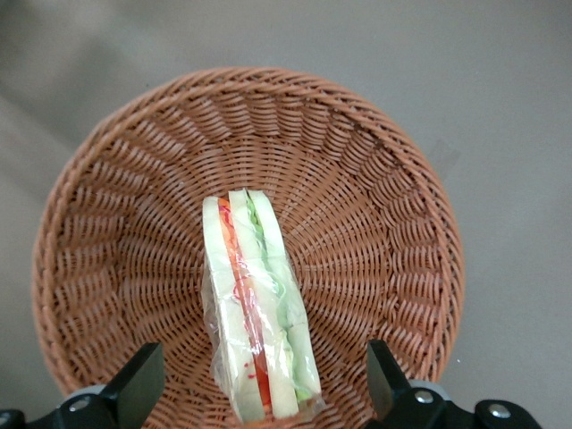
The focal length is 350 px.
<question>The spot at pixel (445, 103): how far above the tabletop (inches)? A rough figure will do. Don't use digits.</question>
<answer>zero inches</answer>
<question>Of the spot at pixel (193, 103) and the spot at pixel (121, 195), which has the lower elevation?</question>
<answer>the spot at pixel (121, 195)</answer>
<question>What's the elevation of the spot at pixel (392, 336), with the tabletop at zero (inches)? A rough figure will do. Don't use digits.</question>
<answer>one inch</answer>
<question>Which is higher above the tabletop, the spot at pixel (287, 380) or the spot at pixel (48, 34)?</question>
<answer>the spot at pixel (287, 380)</answer>
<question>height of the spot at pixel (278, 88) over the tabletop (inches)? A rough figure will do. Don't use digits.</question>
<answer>two inches</answer>
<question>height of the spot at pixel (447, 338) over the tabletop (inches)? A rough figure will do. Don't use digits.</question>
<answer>two inches</answer>
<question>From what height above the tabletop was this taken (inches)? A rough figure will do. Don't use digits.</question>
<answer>eleven inches</answer>
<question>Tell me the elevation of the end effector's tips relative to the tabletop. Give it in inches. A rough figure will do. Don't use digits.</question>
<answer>five inches</answer>
